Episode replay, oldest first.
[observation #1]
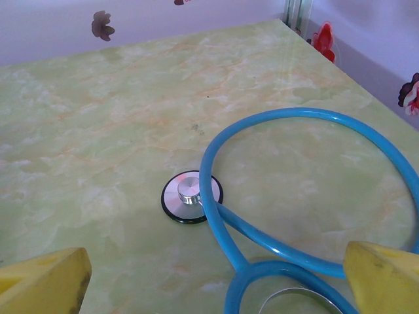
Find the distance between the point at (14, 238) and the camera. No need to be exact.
18 cm.
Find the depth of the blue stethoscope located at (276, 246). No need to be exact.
15 cm.
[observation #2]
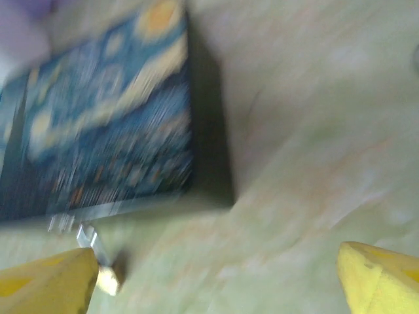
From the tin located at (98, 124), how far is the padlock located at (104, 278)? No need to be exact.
14 cm.
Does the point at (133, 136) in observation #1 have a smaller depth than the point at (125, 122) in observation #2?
Nope.
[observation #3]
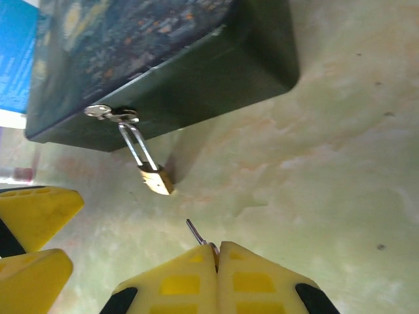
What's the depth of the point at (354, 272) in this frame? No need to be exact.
14 cm.
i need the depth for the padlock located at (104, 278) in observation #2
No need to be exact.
24 cm.
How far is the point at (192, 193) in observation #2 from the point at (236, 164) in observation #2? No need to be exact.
9 cm.
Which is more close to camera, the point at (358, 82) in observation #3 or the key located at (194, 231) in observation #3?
The point at (358, 82) in observation #3.
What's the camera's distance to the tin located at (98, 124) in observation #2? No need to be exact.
20 cm.
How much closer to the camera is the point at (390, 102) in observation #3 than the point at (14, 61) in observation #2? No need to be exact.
19 cm.
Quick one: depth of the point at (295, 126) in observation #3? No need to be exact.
17 cm.
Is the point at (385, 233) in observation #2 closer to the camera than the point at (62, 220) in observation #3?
Yep.
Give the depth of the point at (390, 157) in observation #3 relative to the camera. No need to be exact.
14 cm.
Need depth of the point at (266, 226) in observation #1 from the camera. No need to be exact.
17 cm.
